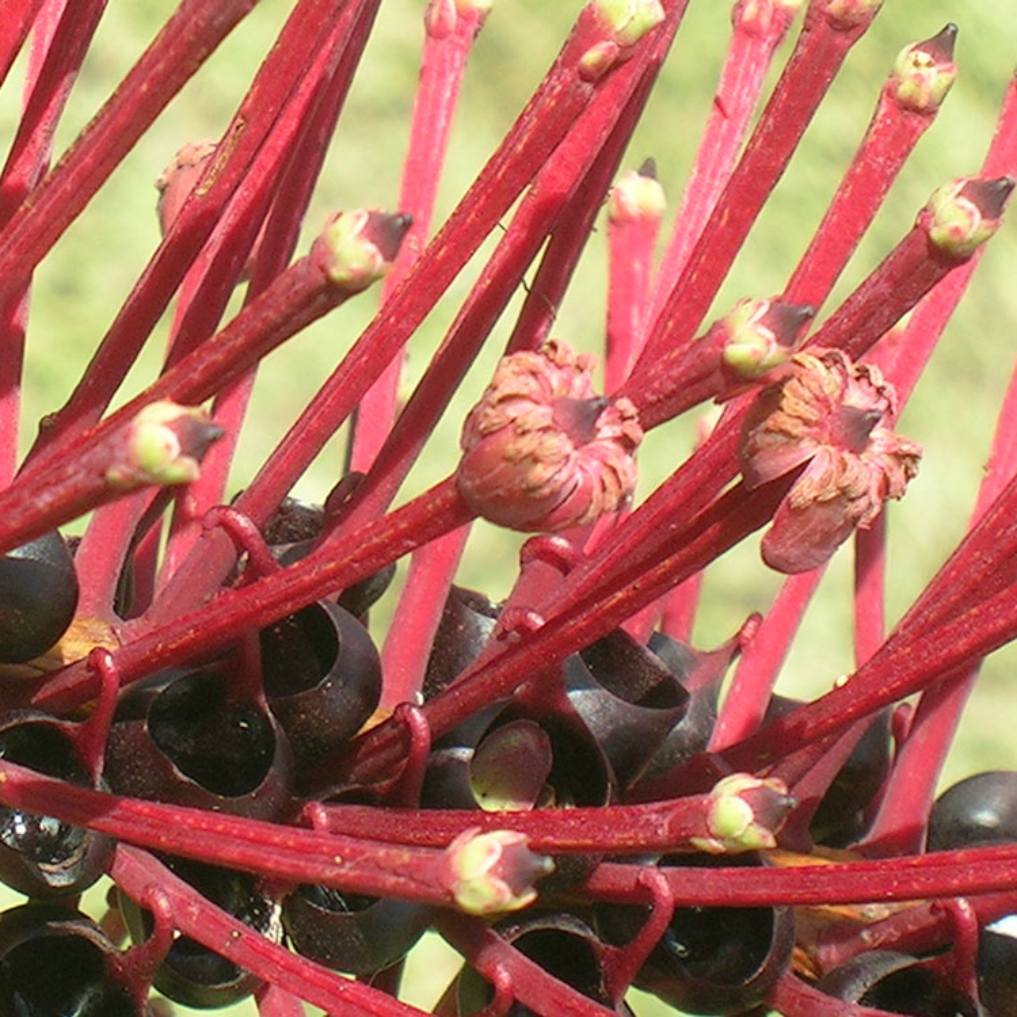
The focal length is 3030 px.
> Is the pale green bud tip at (164, 446) nearer the camera than the withered flower head at (829, 450), or is it the reverse? Reply in plain English.
I'd say the pale green bud tip.
> Measure the width of the withered flower head at (829, 450) from the image. (Unit: mm) Reply in plain English.
Just about 9 millimeters.
> Compute the norm of the vector from the pale green bud tip at (164, 446) to the withered flower head at (829, 450). (Unit: mm) Reply in plain English.
Close to 38 millimeters.
